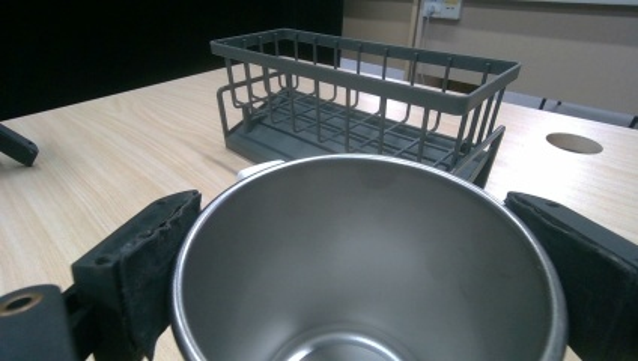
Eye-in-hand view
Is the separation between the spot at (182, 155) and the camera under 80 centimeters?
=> yes
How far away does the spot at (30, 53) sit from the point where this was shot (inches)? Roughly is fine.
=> 28 inches
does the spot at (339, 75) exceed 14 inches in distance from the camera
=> no
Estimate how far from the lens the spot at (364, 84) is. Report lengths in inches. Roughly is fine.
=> 7 inches
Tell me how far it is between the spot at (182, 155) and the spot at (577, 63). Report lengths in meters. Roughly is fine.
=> 1.57 meters
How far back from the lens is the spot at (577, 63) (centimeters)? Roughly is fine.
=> 129 centimeters
